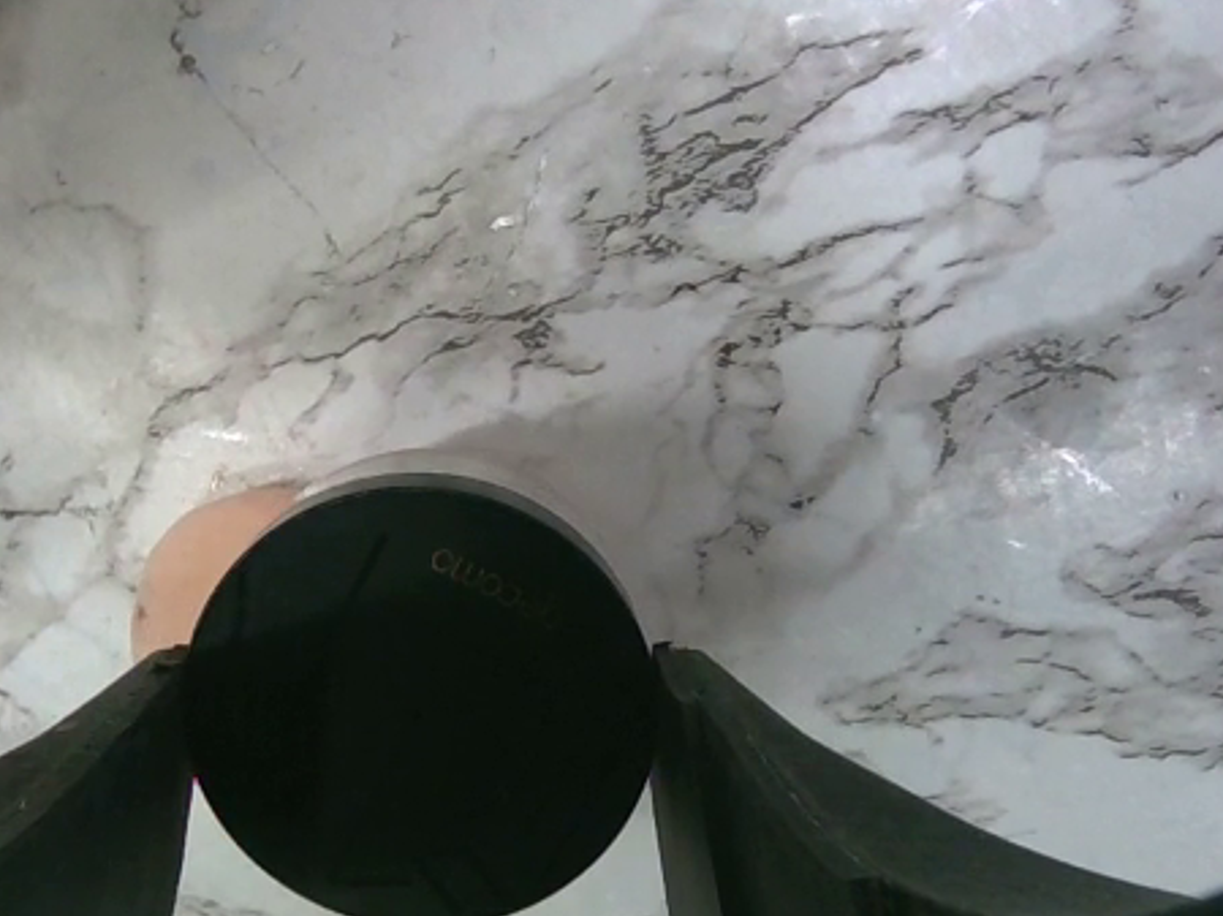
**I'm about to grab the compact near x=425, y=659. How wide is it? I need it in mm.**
approximately 60mm

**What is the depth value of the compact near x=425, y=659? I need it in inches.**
approximately 5.3in

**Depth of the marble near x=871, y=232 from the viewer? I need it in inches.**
approximately 6.1in

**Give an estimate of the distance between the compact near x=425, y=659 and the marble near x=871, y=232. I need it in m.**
approximately 0.089m

